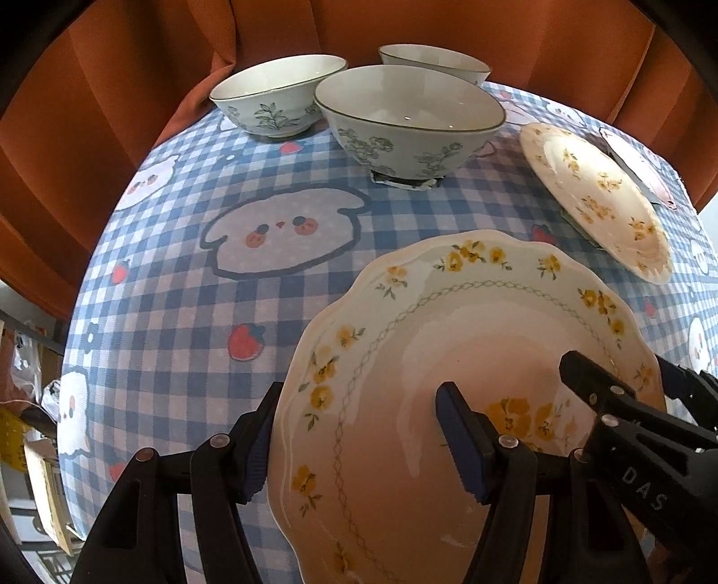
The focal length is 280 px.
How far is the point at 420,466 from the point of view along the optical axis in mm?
109

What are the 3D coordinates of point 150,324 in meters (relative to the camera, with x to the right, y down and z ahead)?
(-0.147, 0.007, 0.151)

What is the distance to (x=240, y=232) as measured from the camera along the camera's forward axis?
17.7 centimetres

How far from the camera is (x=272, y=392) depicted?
0.10 metres

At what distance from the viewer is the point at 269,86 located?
201 millimetres

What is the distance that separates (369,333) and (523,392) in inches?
3.44

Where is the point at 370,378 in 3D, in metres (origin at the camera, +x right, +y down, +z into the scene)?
(0.004, 0.028, 0.117)

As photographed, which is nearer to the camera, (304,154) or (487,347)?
(487,347)

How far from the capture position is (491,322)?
13.3 cm

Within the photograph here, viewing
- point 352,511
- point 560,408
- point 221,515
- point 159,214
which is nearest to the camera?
point 221,515

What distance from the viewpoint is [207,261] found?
0.17m

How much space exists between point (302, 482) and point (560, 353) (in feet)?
0.47

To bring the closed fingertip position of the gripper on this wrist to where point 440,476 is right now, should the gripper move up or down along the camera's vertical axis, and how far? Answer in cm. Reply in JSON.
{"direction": "down", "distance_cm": 4.0}

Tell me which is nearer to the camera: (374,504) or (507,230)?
(374,504)

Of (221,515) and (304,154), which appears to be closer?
(221,515)

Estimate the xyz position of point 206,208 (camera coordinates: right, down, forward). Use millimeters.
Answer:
(-129, -88, 190)

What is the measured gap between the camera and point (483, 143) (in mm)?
129

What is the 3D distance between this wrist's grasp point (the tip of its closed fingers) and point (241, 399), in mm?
66

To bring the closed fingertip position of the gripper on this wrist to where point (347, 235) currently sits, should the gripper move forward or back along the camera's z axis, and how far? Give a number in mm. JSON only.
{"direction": "forward", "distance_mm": 42}

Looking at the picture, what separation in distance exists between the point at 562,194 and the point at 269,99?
0.741ft

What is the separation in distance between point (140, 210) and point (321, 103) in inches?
8.52

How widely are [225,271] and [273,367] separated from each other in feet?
0.24

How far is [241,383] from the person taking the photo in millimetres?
137

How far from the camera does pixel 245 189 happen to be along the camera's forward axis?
19.6 cm

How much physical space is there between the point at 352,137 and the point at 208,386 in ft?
0.53

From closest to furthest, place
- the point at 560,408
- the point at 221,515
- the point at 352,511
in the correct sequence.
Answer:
the point at 221,515, the point at 352,511, the point at 560,408

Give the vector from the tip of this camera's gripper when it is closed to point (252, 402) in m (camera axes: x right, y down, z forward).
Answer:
(-0.057, 0.012, 0.003)
